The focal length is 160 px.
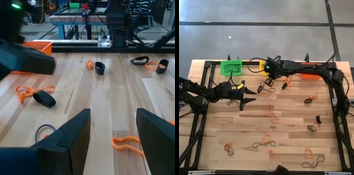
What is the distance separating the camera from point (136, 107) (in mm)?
316

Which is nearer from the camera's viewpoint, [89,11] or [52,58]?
[52,58]

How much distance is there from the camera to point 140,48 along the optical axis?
0.585 m

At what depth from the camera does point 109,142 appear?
24.7cm

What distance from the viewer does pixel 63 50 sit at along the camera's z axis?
0.623m

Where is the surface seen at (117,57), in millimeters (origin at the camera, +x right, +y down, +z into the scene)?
(108, -107, 561)

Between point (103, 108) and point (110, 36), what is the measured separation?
0.426m

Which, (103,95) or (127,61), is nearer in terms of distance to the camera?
(103,95)

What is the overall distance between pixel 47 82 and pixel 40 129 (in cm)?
16.8

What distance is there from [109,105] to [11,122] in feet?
0.619

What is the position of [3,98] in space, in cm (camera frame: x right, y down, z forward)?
(-18.7, 2.5, 36.8)

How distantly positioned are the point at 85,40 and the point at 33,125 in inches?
19.80

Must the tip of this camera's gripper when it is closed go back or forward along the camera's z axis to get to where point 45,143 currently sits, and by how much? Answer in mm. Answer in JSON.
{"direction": "back", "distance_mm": 47}

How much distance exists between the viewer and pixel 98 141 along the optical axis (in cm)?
24.9

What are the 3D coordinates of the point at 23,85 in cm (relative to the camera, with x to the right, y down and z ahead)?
(-16.3, -0.6, 41.7)

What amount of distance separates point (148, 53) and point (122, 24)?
0.152m

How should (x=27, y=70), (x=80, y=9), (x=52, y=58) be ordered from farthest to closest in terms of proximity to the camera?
(x=80, y=9)
(x=52, y=58)
(x=27, y=70)

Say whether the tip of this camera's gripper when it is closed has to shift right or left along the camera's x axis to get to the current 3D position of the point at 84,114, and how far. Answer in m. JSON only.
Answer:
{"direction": "left", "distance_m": 0.021}

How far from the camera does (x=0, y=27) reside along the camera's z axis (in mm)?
185

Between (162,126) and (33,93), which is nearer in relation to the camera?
(162,126)

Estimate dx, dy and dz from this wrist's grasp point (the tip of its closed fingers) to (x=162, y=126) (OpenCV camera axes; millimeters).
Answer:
(17, -1, -35)

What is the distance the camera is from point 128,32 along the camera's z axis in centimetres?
57.2

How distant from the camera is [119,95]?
0.357 metres

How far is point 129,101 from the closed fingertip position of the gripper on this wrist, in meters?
0.238

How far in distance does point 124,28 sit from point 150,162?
0.539 metres

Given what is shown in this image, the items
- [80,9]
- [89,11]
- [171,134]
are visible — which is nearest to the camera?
[171,134]

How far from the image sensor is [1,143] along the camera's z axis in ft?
0.848
